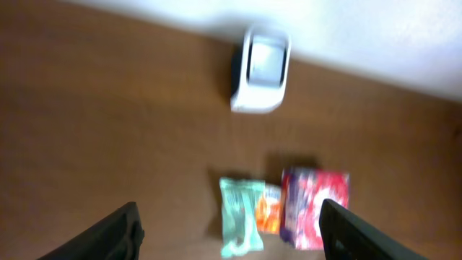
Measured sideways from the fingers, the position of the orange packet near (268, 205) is 6.1 centimeters to the right.
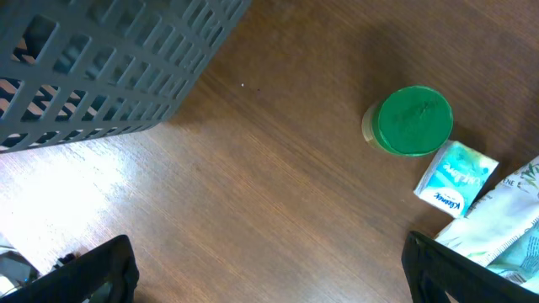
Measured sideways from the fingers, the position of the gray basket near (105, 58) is 11.3 centimeters to the left.
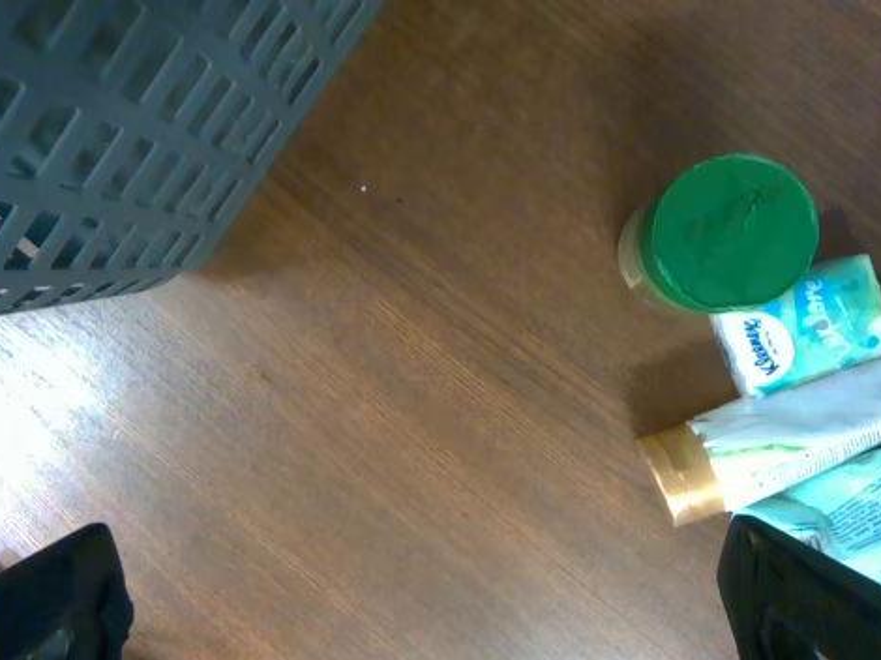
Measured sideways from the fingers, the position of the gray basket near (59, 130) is 11.2 centimeters to the left.
